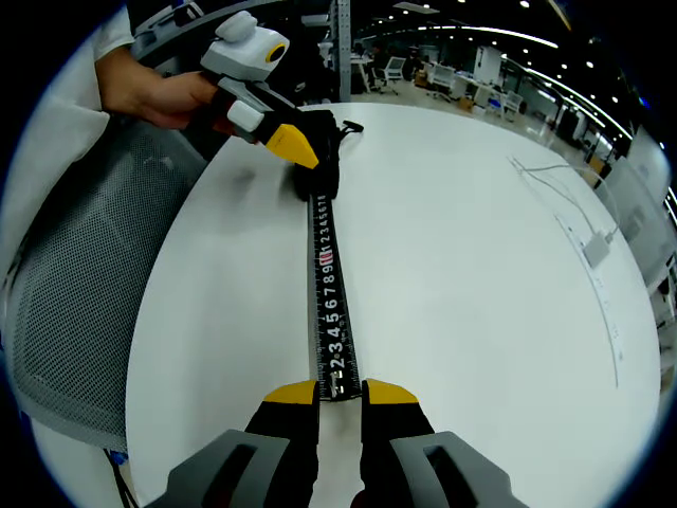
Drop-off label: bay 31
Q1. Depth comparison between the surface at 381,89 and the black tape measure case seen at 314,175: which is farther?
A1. the surface at 381,89

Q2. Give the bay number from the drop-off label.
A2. Bay 31

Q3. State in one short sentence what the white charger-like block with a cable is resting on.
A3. It is resting on the white table.

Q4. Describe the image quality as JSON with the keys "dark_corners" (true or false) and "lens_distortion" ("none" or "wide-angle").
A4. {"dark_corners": true, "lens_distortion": "wide-angle"}

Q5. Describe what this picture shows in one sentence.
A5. A gripper with yellow-tipped fingers reaches to the end of a black measuring tape stretched across a white table, while a person holds another gripper at the tape's far end in an office-like room.

